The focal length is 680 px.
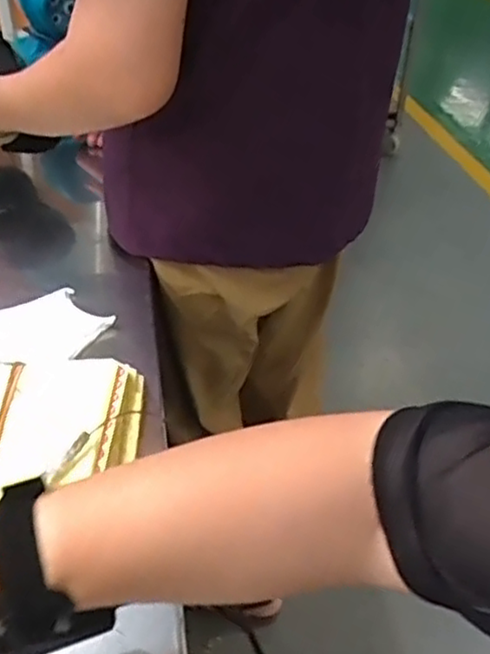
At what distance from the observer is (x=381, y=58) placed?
26.63 inches

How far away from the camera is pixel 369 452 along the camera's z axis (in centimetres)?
31.9

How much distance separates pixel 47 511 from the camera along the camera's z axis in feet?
1.04

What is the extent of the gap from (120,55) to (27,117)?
14.7 centimetres

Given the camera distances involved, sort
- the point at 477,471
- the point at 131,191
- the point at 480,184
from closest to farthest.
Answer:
the point at 477,471 < the point at 131,191 < the point at 480,184

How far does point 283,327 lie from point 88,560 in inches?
26.80

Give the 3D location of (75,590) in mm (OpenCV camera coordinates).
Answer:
(-75, 116, 308)

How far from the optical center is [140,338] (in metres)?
0.63

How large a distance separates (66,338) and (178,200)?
19.1 centimetres

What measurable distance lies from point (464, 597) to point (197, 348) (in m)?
0.55

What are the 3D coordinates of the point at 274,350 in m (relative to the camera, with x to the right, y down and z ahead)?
(0.042, 0.033, 0.986)

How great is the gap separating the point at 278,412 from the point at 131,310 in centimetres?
44.2

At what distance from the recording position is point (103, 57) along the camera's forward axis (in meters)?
0.51

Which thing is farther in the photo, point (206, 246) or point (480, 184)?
point (480, 184)

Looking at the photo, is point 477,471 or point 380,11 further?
point 380,11

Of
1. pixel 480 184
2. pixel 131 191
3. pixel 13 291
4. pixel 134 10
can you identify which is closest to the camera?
pixel 134 10

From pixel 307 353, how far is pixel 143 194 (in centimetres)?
42.3

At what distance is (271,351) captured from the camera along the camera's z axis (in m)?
0.99

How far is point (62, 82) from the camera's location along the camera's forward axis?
21.40 inches

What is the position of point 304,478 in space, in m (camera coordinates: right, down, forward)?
(0.027, 0.069, 0.320)

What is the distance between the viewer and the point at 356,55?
641 mm

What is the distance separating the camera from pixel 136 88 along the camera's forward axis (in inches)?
20.56

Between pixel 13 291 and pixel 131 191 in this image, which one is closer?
pixel 131 191
